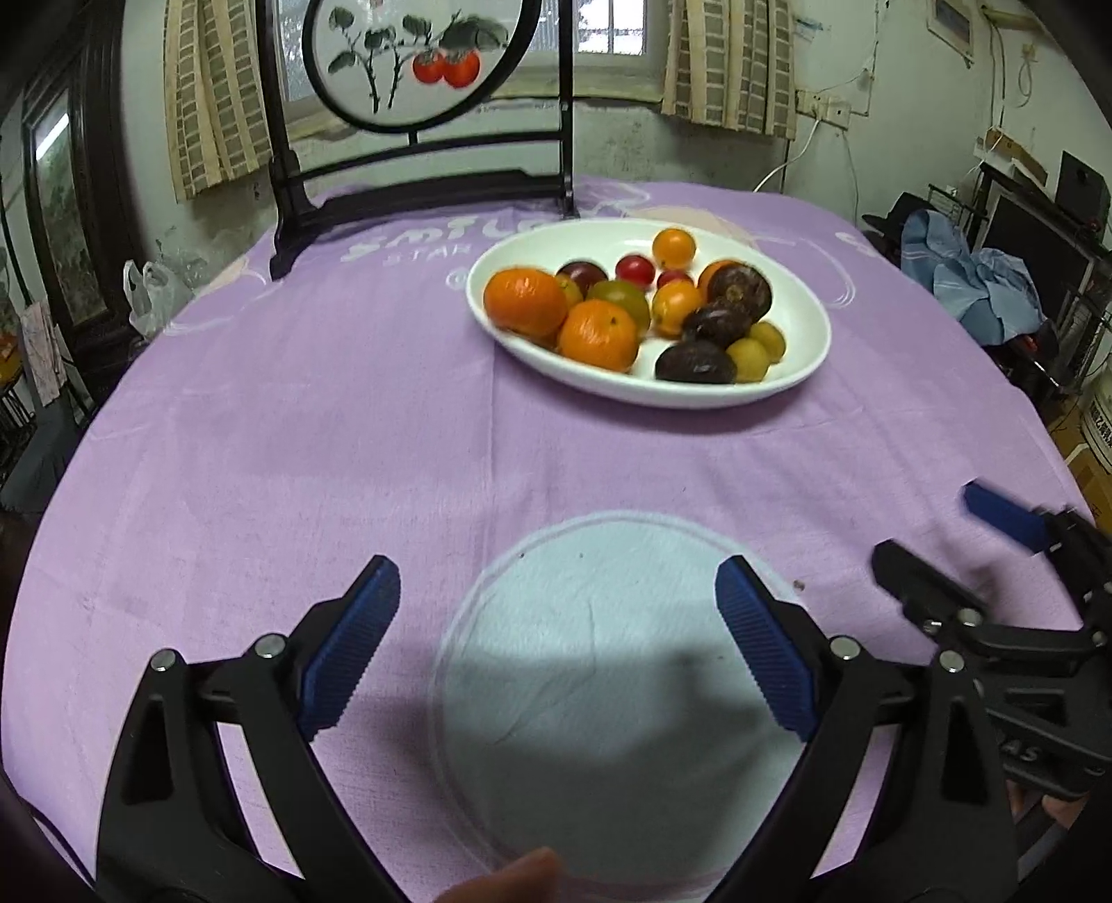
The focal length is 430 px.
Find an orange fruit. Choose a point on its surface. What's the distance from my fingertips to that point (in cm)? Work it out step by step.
Where the fingertips would meet: pixel (554, 553), depth: about 13.1 cm
Orange fruit: pixel (596, 333), depth: about 20.9 cm
Forward = object depth - fingertip depth = 20.9 - 13.1 = 7.8 cm
Right of the fingertips: about 2.1 cm
Down from the fingertips: about -8.9 cm
Distance = sqrt(forward^2 + right^2 + down^2) = sqrt(7.8^2 + 2.1^2 + (-8.9)^2) = 12.0 cm
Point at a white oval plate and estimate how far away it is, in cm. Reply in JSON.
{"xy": [604, 242], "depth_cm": 35.0}
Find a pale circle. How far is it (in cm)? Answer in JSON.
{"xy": [604, 725], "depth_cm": 12.5}
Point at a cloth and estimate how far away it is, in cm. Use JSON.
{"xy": [557, 688], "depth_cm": 13.5}
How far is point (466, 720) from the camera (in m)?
0.126
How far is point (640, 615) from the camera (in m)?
0.154
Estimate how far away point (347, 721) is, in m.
0.121
